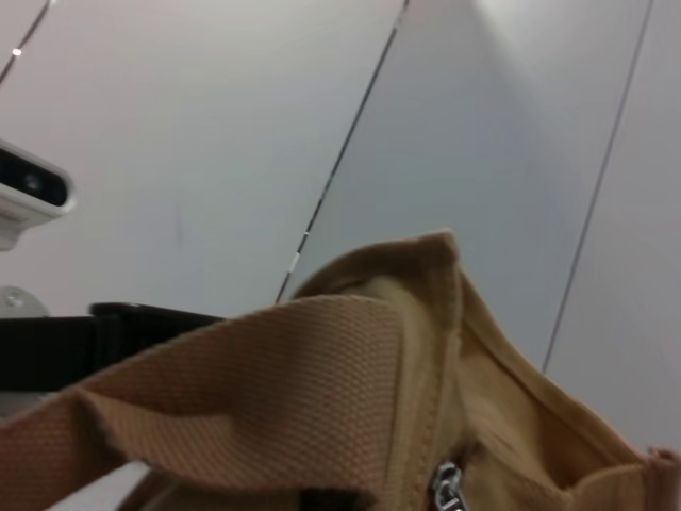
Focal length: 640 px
Query: Does point <502, 272> appear closer to the camera than point <514, 113> in this picture?
Result: Yes.
Query: the depth at point <68, 93>, in inches?
Result: 26.0 in.
Query: Determine the distance from point <149, 193> to point <469, 243>. Report lengths in inches.
Result: 14.1 in.
Query: Compute the depth of point <469, 243> in camera coordinates. Report lengths in inches.
Result: 26.9 in.
Query: how about point <121, 217>, is it farther than 50 in from the camera
Result: No.
Query: i need the depth for point <449, 199>
Report lengths in inches.
Result: 28.9 in.
Query: Estimate the distance from the camera to point <149, 193>. Report lengths in inches.
Result: 28.5 in.
Query: Straight-line distance, point <68, 93> to point <502, 272>, in inches?
Result: 18.6 in.
